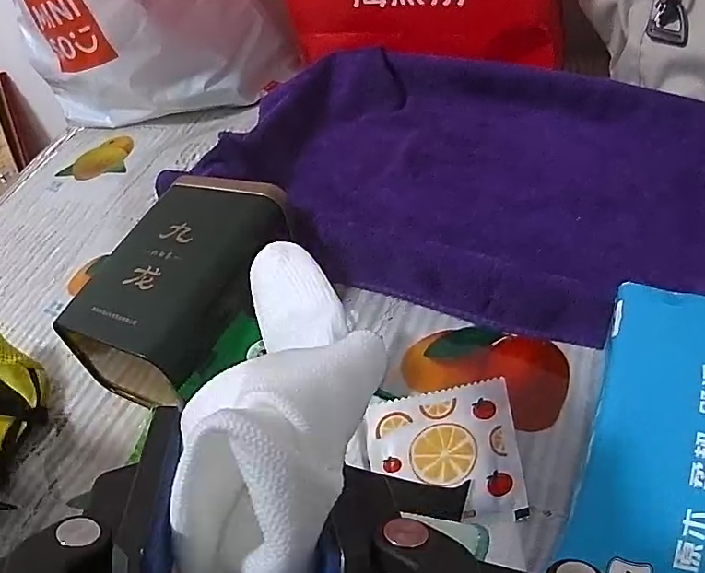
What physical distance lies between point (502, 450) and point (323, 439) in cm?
16.5

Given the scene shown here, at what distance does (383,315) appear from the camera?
0.999ft

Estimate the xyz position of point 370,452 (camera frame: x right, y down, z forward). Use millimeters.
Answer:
(9, 69, 232)

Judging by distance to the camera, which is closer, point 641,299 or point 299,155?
point 641,299

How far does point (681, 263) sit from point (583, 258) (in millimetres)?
61

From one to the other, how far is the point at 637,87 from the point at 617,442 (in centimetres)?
28.7

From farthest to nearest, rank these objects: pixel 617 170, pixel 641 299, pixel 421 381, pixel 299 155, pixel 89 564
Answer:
pixel 299 155, pixel 617 170, pixel 421 381, pixel 641 299, pixel 89 564

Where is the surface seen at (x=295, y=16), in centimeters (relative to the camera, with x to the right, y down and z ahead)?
(-4.2, -23.6, 45.6)

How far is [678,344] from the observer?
0.636 feet

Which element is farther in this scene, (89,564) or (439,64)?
(439,64)

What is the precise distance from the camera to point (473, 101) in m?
0.420

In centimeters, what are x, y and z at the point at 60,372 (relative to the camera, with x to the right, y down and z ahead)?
(-17.7, 5.4, 31.2)

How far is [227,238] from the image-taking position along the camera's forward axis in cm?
27.3

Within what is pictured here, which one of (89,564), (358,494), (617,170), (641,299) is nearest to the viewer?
(89,564)

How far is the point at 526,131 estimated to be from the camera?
0.390 metres

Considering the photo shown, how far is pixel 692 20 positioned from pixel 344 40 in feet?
0.945

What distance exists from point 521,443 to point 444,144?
228mm

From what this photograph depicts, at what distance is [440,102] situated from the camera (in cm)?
43.0

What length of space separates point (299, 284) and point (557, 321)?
0.586ft

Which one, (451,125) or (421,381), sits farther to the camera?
(451,125)

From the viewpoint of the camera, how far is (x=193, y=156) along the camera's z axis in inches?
17.87

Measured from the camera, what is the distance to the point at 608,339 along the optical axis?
0.224 meters

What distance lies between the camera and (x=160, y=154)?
461 millimetres
